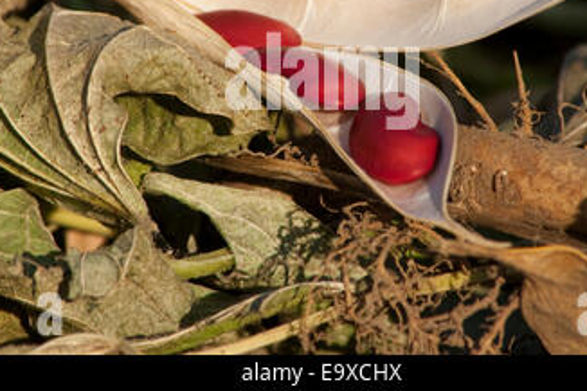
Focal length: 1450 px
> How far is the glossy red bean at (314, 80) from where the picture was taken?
Around 18.4 centimetres
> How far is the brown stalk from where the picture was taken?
Around 17.4 centimetres
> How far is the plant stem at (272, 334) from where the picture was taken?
Around 17.1 centimetres
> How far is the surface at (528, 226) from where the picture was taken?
Around 17.5 centimetres
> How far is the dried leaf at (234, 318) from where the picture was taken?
Around 16.9 centimetres
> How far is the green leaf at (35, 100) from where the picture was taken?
Around 17.5 centimetres
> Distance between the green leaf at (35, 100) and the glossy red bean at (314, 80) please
Around 3.5 centimetres
